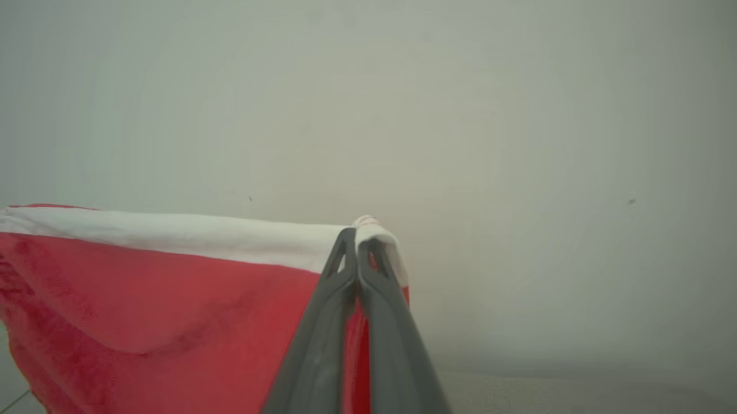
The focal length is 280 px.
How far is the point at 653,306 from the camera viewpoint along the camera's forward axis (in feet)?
1.345

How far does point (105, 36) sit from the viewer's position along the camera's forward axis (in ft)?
1.376

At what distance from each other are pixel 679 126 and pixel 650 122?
32mm

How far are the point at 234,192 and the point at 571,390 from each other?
0.606 meters

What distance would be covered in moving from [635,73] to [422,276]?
1.243 ft

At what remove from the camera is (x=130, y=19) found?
0.401 metres

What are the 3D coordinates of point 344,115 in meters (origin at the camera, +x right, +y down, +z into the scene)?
(-0.036, -0.164, 0.407)

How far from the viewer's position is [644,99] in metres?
0.304

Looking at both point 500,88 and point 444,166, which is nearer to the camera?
point 500,88

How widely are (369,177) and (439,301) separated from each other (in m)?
0.252

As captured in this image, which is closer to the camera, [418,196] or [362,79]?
[362,79]

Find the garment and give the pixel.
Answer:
[144,288]

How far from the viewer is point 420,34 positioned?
33.2 centimetres

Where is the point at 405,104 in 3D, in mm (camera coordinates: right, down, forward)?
(48, -168, 380)

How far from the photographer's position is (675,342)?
16.57 inches

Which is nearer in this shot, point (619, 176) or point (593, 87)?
point (593, 87)

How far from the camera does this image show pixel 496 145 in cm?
37.6

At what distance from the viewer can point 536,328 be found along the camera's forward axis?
474 millimetres
